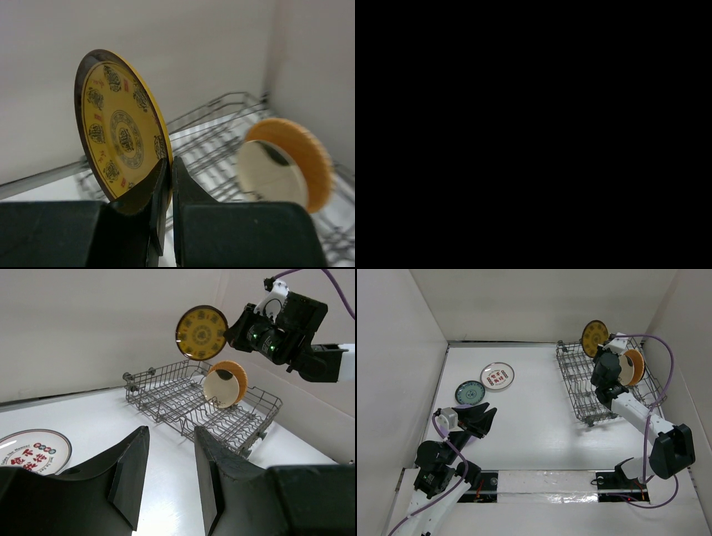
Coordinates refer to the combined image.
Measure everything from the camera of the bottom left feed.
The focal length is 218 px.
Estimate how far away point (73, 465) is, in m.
0.507
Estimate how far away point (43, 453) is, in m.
0.514
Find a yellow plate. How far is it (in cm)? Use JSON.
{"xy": [201, 332], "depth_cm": 60.2}
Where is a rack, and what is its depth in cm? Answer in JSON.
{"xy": [161, 394], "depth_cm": 85.5}
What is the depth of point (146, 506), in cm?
46.0
